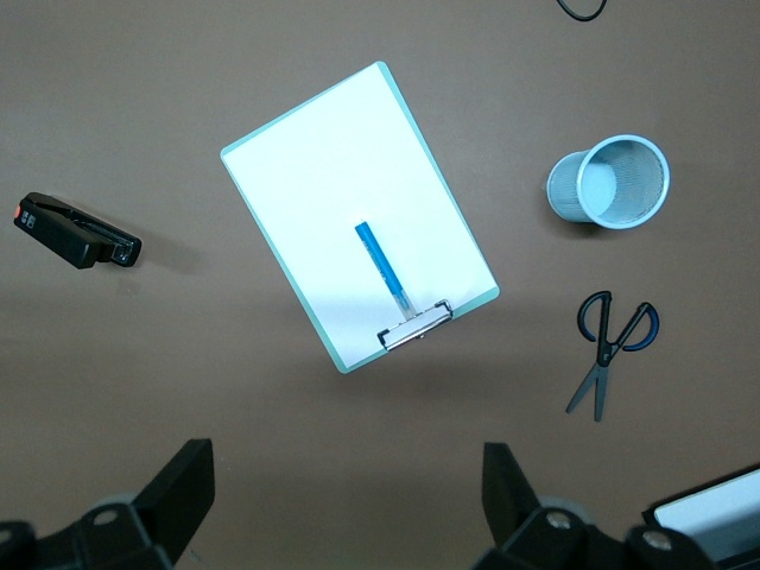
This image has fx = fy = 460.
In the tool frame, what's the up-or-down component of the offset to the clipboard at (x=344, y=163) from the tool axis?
161 millimetres up

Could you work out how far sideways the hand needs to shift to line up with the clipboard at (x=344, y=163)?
30 millimetres to the left

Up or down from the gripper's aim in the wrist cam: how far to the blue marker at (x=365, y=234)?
77 millimetres up

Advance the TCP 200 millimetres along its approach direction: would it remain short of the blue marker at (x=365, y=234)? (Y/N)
Y

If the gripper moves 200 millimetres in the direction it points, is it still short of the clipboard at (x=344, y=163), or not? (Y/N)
Y

